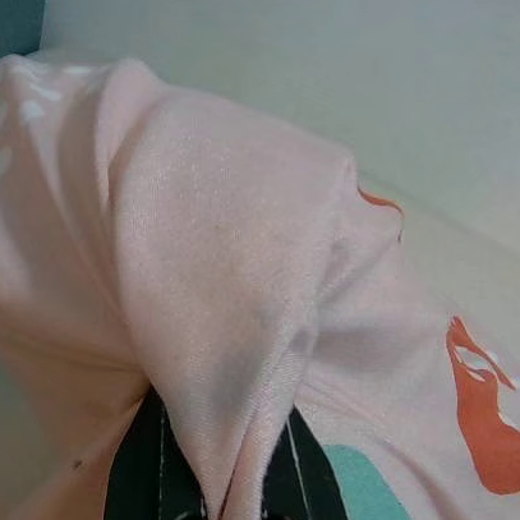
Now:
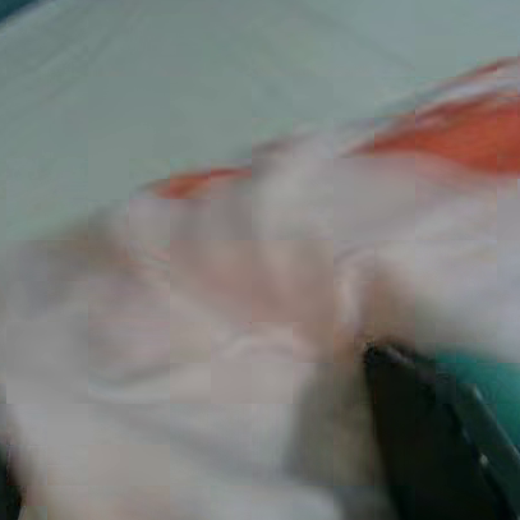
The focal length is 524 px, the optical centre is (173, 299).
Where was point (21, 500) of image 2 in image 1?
on the gripper
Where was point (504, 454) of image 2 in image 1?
on the gripper
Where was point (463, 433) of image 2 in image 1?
on the gripper
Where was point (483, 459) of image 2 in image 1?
on the gripper
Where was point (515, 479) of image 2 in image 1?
on the gripper
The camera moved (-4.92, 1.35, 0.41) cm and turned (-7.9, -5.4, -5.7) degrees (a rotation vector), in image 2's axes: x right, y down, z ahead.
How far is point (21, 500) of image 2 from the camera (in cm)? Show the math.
Match in image 1: it moves with the camera, so can't triangulate
Depth ≈ 7.9 cm
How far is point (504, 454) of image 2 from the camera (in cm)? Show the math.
Match in image 1: it moves with the camera, so can't triangulate
Depth ≈ 6.9 cm
